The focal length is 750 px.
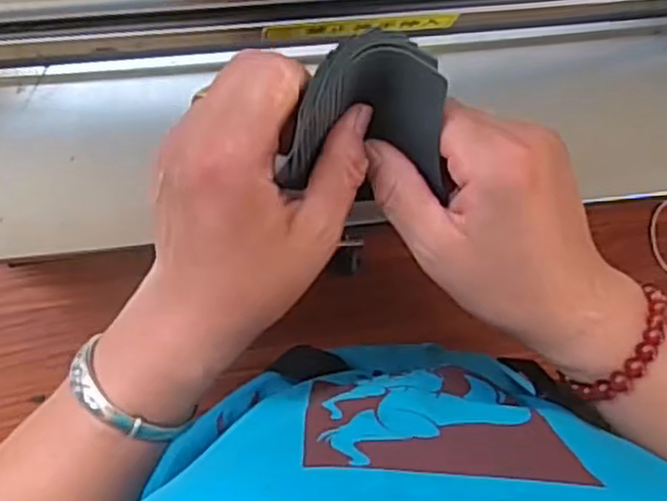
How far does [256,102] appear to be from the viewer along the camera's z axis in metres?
0.277

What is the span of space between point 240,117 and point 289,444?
4.69 inches

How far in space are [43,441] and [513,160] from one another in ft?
0.750

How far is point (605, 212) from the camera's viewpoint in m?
0.641

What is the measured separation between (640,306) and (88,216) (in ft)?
0.879

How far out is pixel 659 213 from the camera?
629mm

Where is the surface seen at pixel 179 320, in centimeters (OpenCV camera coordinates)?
(-6.3, 2.8, 30.9)

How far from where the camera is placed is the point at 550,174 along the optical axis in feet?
0.990

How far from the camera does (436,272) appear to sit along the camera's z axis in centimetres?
31.1

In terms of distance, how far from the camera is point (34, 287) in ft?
1.894

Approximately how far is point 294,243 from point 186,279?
0.048 meters

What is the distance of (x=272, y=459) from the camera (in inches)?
10.22

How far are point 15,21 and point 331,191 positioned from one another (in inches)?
7.65

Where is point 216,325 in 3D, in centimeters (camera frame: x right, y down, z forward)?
(-4.7, 2.9, 30.4)

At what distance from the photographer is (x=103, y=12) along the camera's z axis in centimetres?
38.9

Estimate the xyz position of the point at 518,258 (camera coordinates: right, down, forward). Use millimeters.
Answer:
(71, 2, 296)

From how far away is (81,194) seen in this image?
0.389 meters
